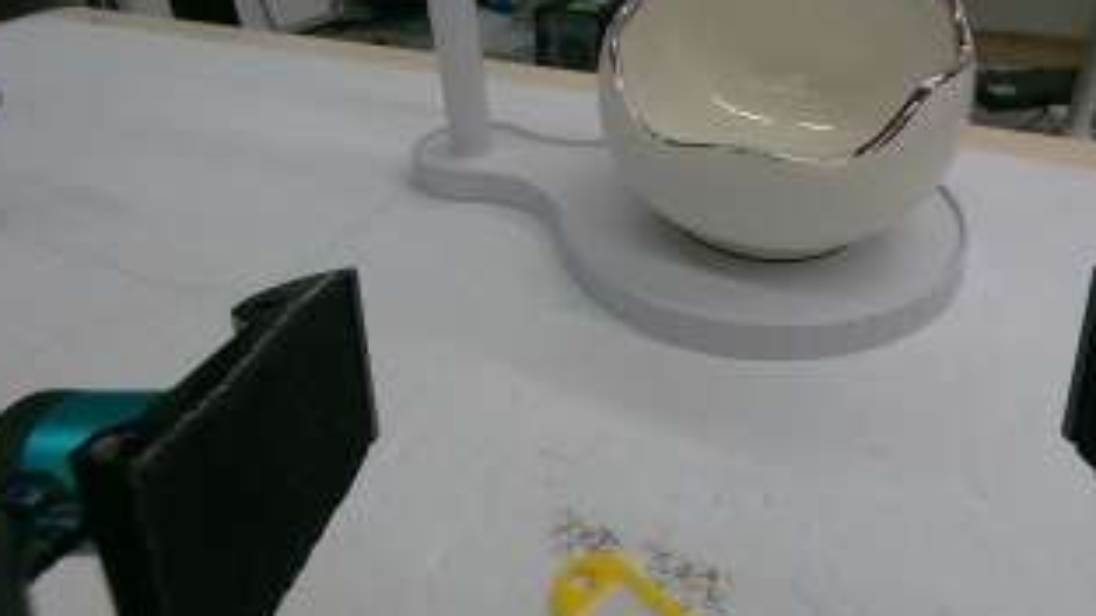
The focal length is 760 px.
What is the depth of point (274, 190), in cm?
36.6
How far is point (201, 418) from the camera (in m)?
0.062
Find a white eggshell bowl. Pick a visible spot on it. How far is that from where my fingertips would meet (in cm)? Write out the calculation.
Where the fingertips would meet: pixel (696, 313), depth ≈ 11.2 cm
White eggshell bowl: pixel (789, 47), depth ≈ 32.3 cm
Ahead = object depth - fingertip depth = 32.3 - 11.2 = 21.1 cm
Right of the fingertips ≈ 5.6 cm
Down from the fingertips ≈ -10.1 cm
Straight-line distance = sqrt(ahead^2 + right^2 + down^2) = sqrt(21.1^2 + 5.6^2 + (-10.1)^2) = 24.1 cm
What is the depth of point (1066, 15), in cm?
207.4
